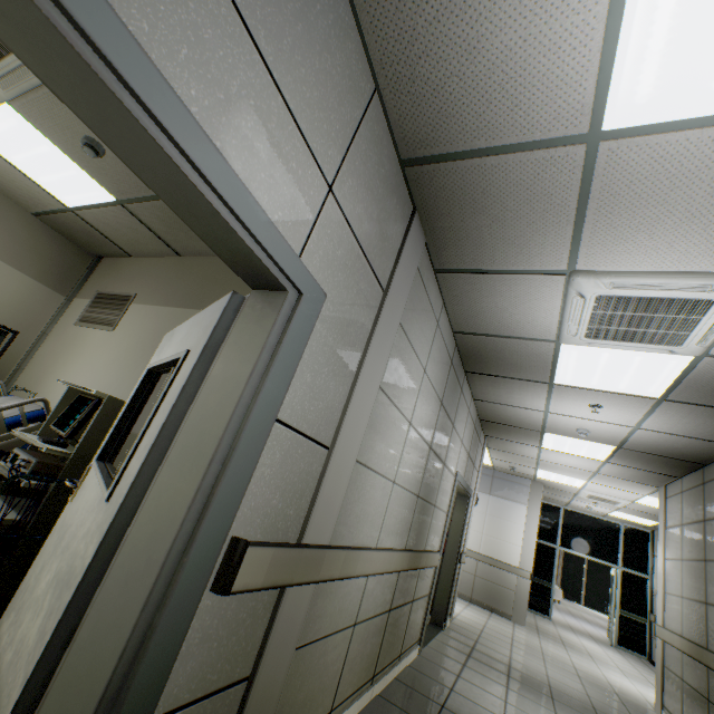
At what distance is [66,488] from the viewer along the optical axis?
232cm

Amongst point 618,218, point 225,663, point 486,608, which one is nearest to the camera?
point 225,663

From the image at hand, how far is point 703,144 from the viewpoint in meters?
1.58

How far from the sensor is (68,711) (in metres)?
0.98

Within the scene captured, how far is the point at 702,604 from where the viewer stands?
14.7ft

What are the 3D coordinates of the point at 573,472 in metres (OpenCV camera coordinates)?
(4.50, 2.40, 7.41)

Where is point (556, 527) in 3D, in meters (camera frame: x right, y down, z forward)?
(6.44, 5.50, 11.55)

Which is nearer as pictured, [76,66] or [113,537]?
[76,66]

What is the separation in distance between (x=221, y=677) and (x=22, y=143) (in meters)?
4.40

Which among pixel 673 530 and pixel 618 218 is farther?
pixel 673 530

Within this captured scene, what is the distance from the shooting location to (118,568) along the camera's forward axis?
1.13 meters

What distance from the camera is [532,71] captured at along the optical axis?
5.07 ft

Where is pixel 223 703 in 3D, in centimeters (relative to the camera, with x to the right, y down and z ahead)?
(-52, 136, 140)

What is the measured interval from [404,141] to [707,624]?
20.8ft

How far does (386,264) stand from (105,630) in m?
2.01

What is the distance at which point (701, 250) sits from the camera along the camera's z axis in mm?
2041

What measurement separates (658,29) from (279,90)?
55.4 inches

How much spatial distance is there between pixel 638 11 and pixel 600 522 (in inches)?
532

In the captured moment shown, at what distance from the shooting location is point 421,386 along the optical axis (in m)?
3.10

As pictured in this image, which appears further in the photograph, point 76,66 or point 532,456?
point 532,456

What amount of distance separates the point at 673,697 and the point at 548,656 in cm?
182

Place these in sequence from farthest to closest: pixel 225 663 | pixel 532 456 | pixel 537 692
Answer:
pixel 532 456
pixel 537 692
pixel 225 663

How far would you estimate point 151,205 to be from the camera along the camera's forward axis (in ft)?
11.3
